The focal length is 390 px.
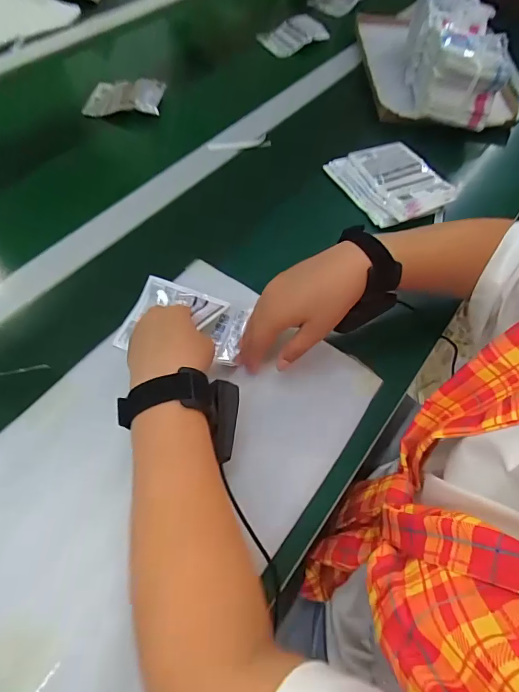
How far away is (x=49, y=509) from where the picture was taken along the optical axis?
14.62 inches

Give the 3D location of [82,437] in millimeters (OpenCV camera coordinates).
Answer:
(-180, 93, 398)

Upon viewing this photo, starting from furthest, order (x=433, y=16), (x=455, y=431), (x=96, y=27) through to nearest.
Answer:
1. (x=96, y=27)
2. (x=433, y=16)
3. (x=455, y=431)

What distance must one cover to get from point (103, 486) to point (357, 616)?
11.35 inches

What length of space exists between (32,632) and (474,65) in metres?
0.86

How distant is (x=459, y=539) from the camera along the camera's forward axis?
23.5 centimetres

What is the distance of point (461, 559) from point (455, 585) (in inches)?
0.62

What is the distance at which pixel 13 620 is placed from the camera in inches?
12.63

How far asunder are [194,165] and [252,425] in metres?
0.42

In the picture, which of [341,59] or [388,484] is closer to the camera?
[388,484]

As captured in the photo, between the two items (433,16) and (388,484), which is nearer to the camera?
(388,484)

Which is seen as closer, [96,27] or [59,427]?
[59,427]

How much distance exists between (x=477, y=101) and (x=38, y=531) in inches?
31.89

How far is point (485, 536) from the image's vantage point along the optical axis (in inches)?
8.75

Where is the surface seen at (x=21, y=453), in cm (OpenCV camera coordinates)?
(-22.9, 10.3, 37.6)

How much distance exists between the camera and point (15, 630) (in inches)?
12.48

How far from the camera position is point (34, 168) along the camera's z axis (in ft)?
3.00

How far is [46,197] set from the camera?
1.01 m

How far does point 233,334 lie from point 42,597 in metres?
0.30

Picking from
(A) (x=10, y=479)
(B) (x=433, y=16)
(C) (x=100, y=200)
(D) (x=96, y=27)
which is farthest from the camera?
(C) (x=100, y=200)

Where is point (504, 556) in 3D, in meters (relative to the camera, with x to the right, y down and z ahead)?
(0.129, 0.111, 0.205)

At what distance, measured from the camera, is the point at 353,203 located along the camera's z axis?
0.56m

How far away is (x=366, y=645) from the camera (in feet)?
1.23
